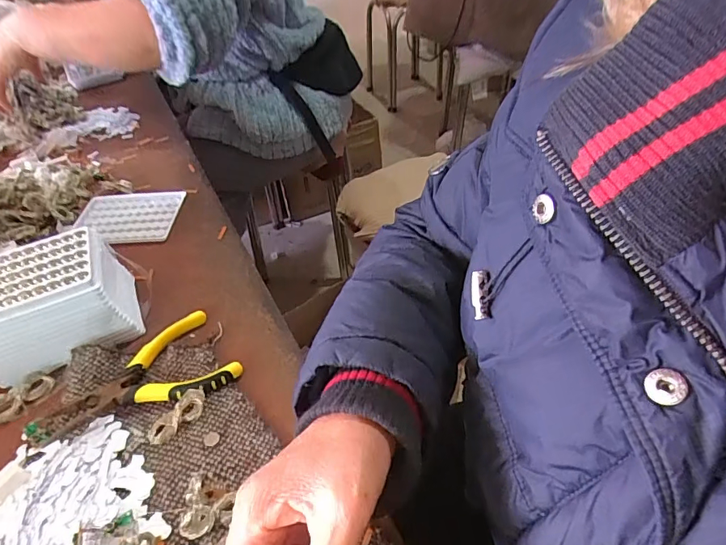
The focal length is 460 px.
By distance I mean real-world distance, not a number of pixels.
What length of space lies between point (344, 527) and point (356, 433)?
4.2 centimetres

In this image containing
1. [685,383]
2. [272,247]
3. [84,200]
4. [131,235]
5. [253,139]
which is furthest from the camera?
[272,247]

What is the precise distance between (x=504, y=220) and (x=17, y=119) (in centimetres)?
91.0

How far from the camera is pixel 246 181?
3.613ft

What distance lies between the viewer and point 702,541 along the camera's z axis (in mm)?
151

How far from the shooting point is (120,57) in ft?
2.414

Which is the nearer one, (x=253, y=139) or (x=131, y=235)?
(x=131, y=235)

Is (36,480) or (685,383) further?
(36,480)

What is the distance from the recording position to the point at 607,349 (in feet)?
0.530

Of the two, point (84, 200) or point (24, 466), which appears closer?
point (24, 466)

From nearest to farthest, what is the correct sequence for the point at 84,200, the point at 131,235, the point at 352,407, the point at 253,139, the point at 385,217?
the point at 352,407 < the point at 131,235 < the point at 84,200 < the point at 253,139 < the point at 385,217

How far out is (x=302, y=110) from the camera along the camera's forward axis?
39.17 inches

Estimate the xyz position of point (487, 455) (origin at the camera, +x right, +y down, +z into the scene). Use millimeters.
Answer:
(67, 98, 246)

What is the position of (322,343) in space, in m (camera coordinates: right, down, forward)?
(-0.024, 0.041, 0.267)

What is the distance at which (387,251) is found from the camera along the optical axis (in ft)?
1.132

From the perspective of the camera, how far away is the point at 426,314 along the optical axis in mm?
292

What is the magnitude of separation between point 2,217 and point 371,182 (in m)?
0.730

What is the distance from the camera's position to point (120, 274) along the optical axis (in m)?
0.498

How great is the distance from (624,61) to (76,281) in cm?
43.0

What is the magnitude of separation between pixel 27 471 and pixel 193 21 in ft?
2.041

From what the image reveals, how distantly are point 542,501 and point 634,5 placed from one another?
20.7 cm

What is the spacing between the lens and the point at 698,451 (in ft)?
0.474

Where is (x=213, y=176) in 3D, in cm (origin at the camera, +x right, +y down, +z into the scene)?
(-35.3, -22.5, 108.4)
